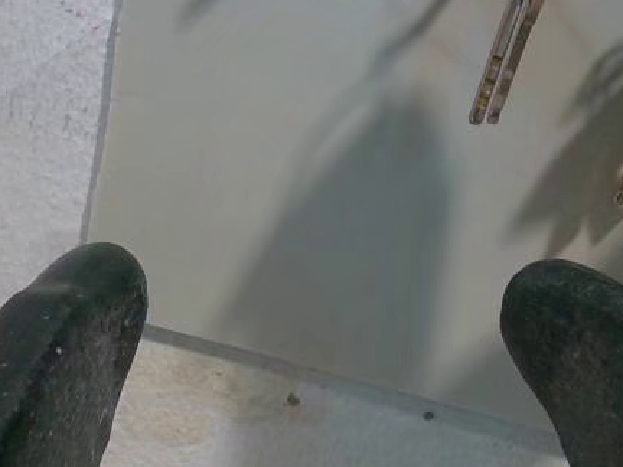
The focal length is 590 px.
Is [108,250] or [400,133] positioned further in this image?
[400,133]

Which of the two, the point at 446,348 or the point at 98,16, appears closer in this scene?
the point at 98,16

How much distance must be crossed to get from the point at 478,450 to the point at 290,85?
163 millimetres

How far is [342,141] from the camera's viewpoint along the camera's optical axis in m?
0.202

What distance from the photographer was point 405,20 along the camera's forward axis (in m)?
0.189

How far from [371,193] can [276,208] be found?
0.113ft

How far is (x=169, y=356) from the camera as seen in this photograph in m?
0.234

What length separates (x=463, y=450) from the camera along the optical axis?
24.0 cm

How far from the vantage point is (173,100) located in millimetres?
201

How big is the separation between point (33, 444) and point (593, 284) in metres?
0.077

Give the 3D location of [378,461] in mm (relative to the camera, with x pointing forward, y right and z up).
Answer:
(244, 28, -96)

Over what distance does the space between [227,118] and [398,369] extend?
0.116 metres

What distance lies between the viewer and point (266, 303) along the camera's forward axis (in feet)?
0.732

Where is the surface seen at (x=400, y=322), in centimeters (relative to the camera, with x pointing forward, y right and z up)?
(22.2, 3.3, -3.4)

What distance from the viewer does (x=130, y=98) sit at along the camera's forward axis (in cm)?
20.2

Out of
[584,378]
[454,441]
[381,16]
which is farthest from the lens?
[454,441]

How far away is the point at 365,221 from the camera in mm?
210

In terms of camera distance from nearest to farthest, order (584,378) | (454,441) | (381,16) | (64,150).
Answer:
(584,378), (381,16), (64,150), (454,441)

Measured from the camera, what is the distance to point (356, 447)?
9.53 inches

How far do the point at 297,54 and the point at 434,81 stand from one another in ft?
0.153

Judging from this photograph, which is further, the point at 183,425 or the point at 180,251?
the point at 183,425

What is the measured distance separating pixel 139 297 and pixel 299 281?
126mm

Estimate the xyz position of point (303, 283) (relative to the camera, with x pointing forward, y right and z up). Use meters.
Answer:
(0.220, -0.003, -0.019)
